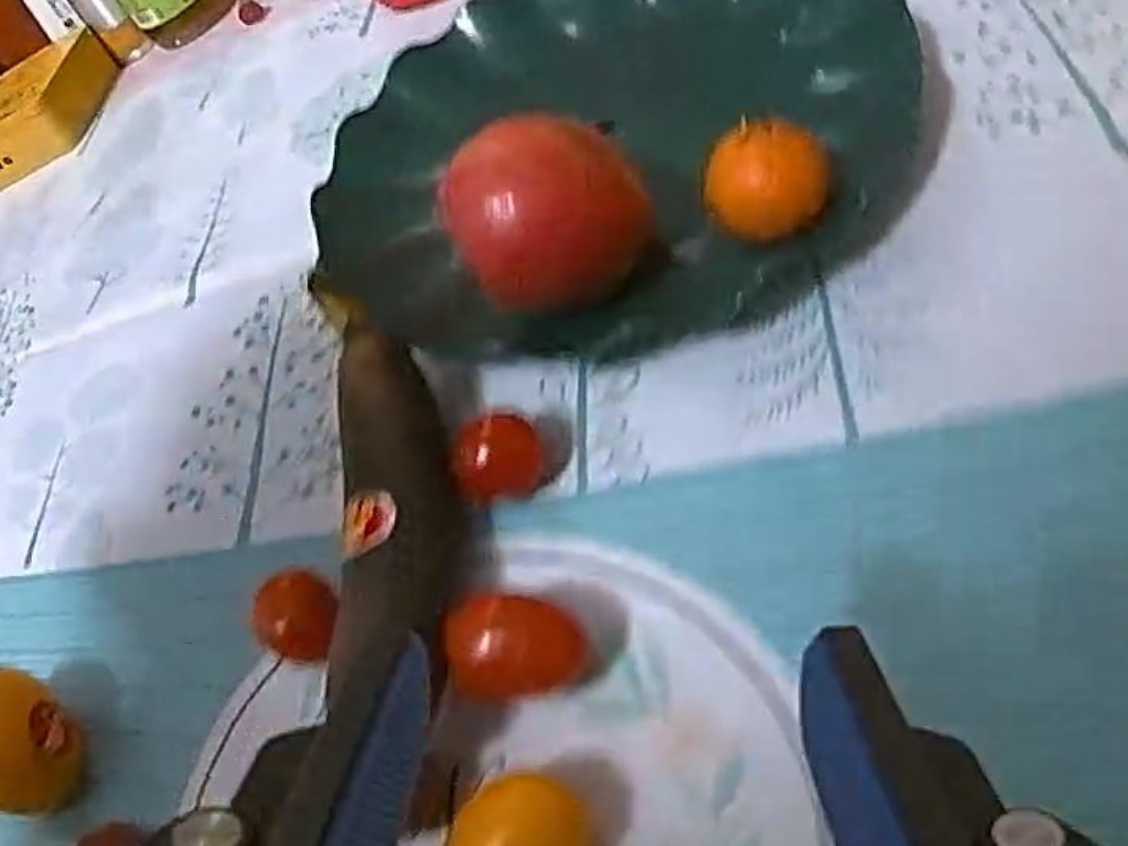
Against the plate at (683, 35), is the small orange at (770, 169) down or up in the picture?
down
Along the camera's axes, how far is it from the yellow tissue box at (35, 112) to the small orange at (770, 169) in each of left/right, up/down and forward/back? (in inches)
17.3 inches to the right, 5.0 inches down, 10.7 inches back
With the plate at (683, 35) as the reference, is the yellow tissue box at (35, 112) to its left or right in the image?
left
